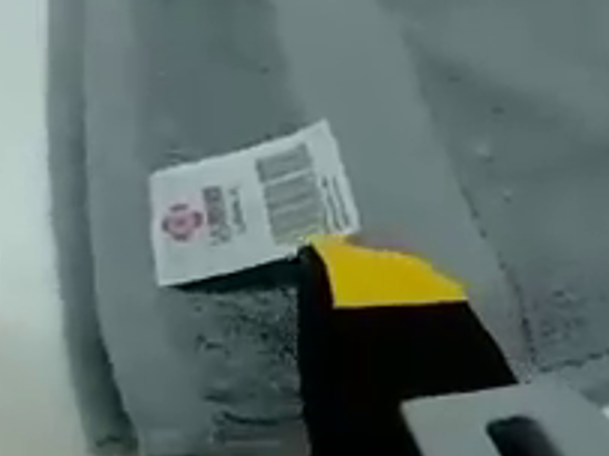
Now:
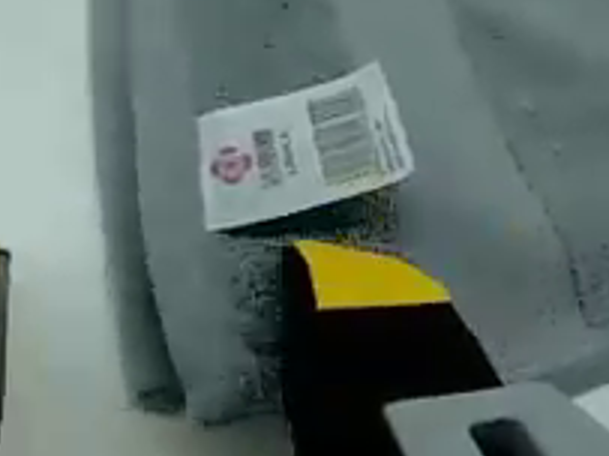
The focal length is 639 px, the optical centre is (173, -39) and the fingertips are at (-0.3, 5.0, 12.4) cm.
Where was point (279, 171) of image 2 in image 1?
[229, 229]
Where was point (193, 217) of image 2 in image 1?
[145, 272]
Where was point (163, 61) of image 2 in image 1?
[117, 114]
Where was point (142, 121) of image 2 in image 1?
[96, 174]
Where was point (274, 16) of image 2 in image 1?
[228, 67]
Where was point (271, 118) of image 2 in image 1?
[221, 175]
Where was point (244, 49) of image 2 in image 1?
[197, 101]
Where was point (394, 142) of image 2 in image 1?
[341, 200]
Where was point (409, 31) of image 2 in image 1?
[363, 78]
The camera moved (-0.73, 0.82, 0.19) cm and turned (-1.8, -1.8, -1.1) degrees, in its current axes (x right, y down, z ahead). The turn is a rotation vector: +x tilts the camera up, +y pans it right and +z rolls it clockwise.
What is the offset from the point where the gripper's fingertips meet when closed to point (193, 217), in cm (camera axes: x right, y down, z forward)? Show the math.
Same point in image 1: (145, 272)
Lens distortion: too large to triangulate
Depth ≈ 13.5 cm
Right of the camera ≈ 0.5 cm
Down from the camera ≈ 5.8 cm
Offset = (right, down, depth) − fingertips = (0.5, 5.8, 13.5) − (-0.3, 5.0, 12.4) = (0.8, 0.8, 1.1) cm
If I closed now, would that point be between the fingertips? maybe
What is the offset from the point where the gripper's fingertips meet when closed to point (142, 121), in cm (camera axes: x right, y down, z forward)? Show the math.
Same point in image 1: (96, 174)
Lens distortion: too large to triangulate
Depth ≈ 15.5 cm
Right of the camera = (x − centre x) × depth ÷ focal length = (142 − 173) × 15.5 ÷ 639 = -0.8 cm
Down from the camera = (y − centre y) × depth ÷ focal length = (121 − (-39)) × 15.5 ÷ 639 = 3.9 cm
Offset = (right, down, depth) − fingertips = (-0.8, 3.9, 15.5) − (-0.3, 5.0, 12.4) = (-0.5, -1.1, 3.1) cm
If I closed now, would that point be between the fingertips? no
